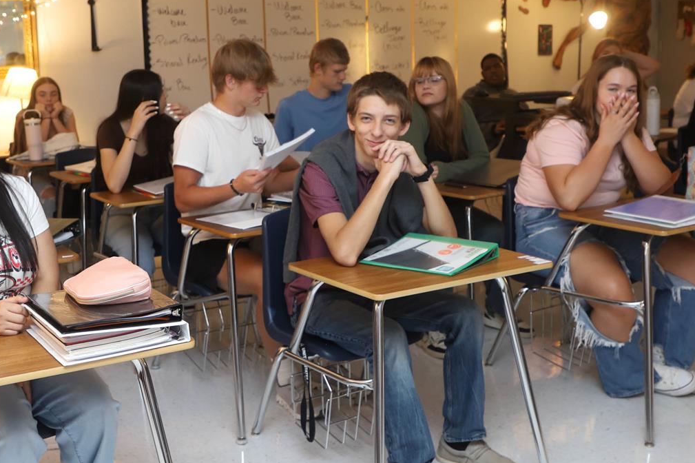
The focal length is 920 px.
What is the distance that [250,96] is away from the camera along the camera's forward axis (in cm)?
352

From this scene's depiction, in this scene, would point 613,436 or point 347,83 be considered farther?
point 347,83

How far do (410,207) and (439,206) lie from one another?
86mm

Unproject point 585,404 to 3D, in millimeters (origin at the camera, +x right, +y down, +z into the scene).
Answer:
(817, 596, 3241)

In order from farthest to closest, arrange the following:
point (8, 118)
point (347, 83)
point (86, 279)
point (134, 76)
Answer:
point (8, 118)
point (347, 83)
point (134, 76)
point (86, 279)

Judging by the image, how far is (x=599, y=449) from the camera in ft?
9.44

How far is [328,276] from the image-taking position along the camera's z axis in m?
2.31

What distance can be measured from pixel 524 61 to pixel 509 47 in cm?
24

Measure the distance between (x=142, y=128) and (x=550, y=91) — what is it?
18.9 ft

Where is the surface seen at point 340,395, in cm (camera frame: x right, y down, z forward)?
(-2, 51, 286)

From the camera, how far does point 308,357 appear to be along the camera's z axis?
105 inches

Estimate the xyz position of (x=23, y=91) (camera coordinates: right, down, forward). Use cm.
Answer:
(-217, -94, 598)

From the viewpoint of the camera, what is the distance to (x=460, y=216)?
410cm

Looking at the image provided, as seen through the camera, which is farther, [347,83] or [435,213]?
[347,83]

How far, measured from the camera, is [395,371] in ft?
7.76

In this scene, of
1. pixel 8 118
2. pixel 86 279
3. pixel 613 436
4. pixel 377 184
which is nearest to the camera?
pixel 86 279

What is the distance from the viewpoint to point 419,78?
4.04m

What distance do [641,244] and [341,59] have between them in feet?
5.62

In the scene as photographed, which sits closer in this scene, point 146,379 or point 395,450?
point 146,379

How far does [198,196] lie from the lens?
3325 mm

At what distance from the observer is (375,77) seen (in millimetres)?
2583

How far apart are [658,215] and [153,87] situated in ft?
7.32

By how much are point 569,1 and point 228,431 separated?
23.7ft
